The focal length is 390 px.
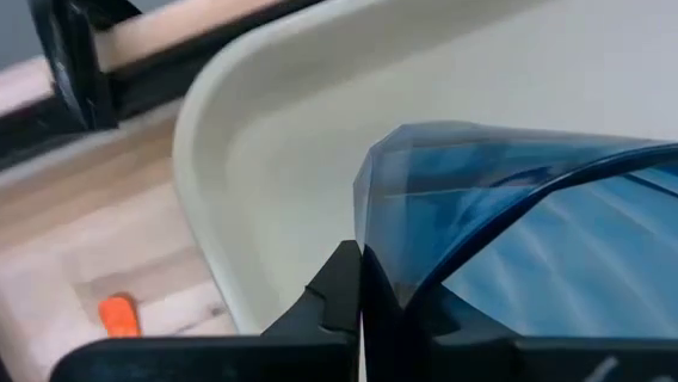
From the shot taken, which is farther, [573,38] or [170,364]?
[573,38]

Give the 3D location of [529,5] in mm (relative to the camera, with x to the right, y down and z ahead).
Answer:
(102, -100, 206)

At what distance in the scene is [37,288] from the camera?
0.668 feet

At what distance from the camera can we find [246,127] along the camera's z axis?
20.1 cm

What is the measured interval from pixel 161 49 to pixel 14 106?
0.280ft

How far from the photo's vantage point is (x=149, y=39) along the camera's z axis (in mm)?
197

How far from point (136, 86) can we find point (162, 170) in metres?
0.044

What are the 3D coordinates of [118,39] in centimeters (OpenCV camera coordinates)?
(-11.2, -7.7, 19.6)

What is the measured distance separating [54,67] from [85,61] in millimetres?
12

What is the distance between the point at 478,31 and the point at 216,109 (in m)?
0.143

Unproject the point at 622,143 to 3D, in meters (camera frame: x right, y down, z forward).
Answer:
(0.154, -0.026, 0.208)

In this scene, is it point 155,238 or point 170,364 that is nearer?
point 170,364

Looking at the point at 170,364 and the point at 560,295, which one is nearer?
the point at 170,364

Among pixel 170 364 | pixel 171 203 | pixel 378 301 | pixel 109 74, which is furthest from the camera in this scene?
pixel 171 203

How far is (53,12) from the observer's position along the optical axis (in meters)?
0.164

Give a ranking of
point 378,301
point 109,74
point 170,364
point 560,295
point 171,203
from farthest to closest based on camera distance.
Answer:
point 171,203
point 109,74
point 560,295
point 378,301
point 170,364

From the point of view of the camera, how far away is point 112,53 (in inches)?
7.67

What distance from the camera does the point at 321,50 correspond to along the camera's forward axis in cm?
19.4

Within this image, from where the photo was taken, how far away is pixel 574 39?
0.209m

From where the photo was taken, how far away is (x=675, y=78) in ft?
0.701

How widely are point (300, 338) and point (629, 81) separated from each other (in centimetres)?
25.2

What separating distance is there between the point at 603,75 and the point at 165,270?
0.262 metres

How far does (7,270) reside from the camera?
0.663ft
